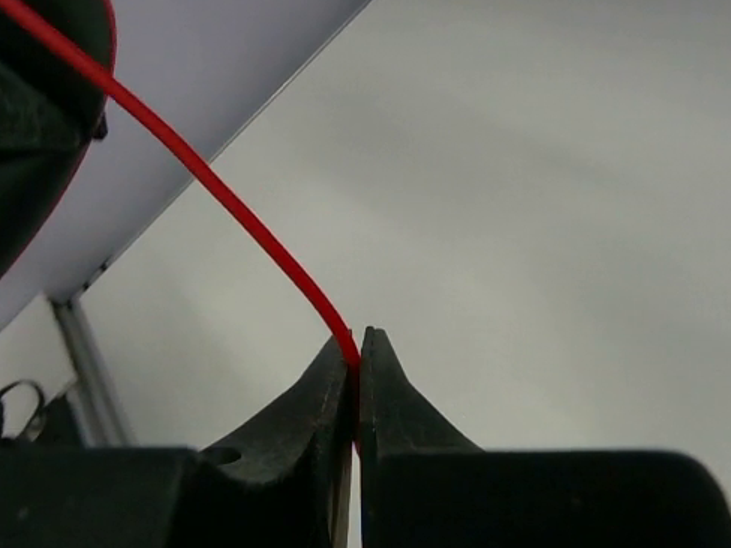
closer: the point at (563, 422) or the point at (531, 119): the point at (563, 422)
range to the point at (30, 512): 3.2 cm
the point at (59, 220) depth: 69.3 cm
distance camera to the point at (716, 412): 29.9 cm
